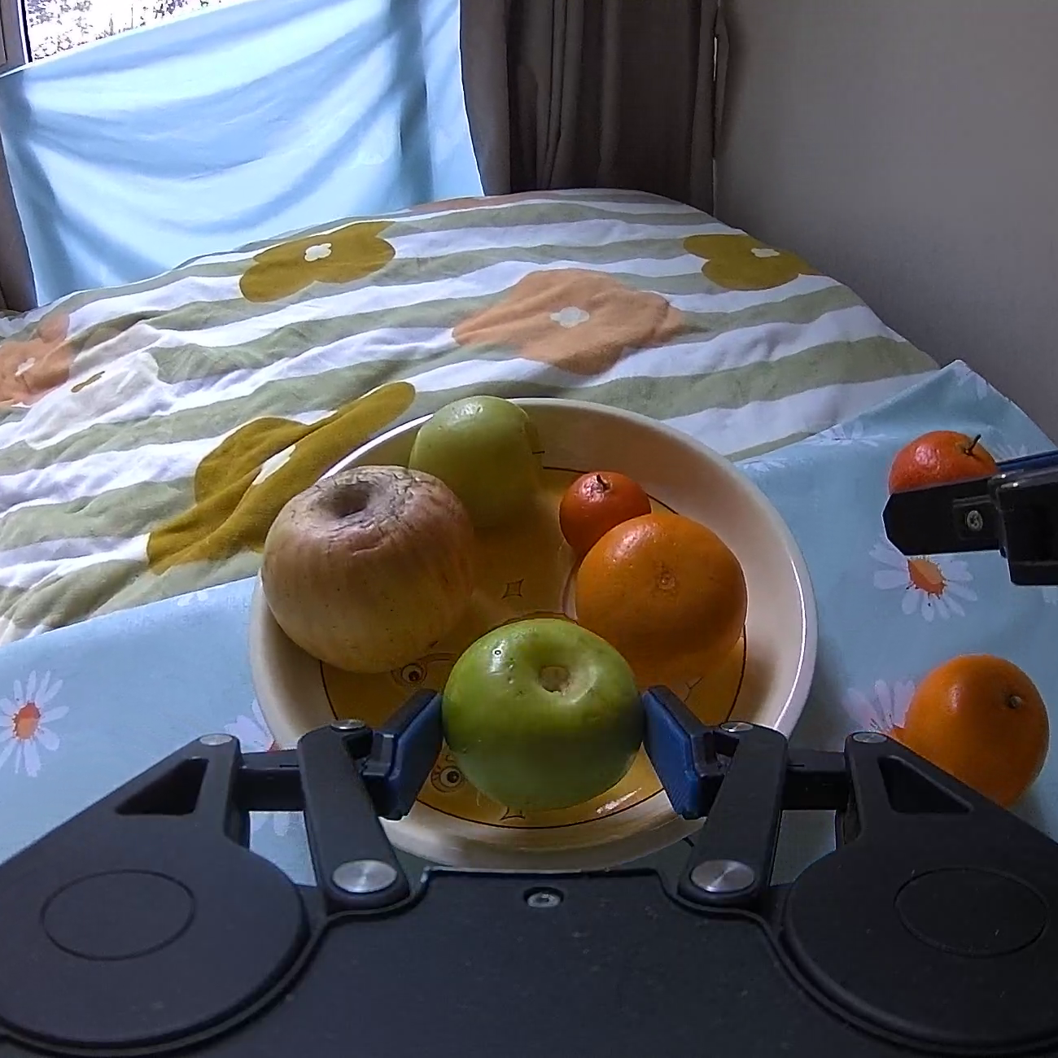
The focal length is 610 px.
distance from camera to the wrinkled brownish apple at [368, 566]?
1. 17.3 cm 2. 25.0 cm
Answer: 1.
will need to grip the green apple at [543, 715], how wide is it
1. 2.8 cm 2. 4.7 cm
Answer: 2.
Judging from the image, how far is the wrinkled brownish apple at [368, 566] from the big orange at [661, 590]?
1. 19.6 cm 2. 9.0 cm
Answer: 2.
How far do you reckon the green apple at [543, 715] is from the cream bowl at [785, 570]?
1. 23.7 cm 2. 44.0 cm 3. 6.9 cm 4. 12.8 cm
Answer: 4.
